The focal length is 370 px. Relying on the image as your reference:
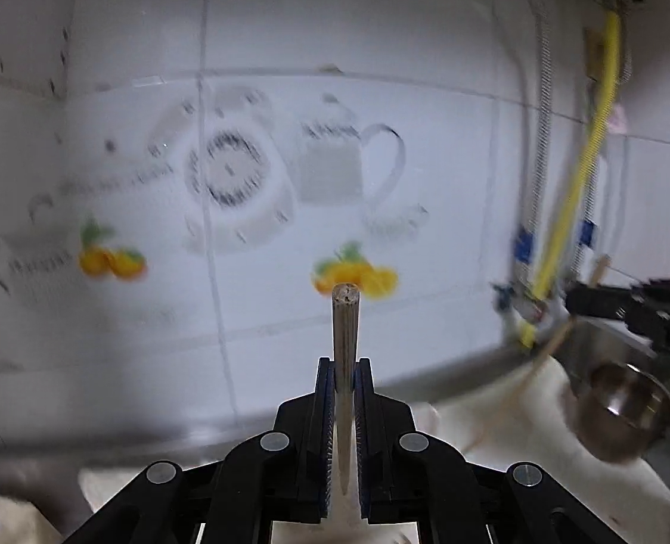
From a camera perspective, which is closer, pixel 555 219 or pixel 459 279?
pixel 459 279

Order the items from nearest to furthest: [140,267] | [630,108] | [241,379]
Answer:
[140,267], [241,379], [630,108]

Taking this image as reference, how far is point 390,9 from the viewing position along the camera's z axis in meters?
0.299

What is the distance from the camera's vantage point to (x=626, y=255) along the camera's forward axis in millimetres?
507

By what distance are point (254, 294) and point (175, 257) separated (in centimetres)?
8.5

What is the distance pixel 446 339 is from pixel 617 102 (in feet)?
1.576

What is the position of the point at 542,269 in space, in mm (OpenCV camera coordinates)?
(316, -4, 498)

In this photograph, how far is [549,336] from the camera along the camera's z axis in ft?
1.803

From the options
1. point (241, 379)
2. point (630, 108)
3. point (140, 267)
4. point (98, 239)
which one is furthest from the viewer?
point (630, 108)

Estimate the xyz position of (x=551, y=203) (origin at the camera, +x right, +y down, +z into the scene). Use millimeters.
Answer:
(319, -103, 470)

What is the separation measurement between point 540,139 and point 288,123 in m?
0.296

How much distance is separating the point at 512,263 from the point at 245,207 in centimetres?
36.9

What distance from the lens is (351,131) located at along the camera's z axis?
0.332 metres

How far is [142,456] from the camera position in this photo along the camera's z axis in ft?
1.064

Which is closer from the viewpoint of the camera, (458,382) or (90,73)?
(90,73)

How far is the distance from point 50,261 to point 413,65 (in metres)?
0.401

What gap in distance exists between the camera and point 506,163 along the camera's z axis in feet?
1.366

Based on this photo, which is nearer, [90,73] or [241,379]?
[90,73]

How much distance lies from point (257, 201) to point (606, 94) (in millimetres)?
447

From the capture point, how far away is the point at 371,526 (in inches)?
13.22

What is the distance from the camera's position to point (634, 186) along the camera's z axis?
1.536ft

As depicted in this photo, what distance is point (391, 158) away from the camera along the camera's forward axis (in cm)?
35.8

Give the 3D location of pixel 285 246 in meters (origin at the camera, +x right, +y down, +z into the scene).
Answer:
(-0.047, -0.024, 0.348)
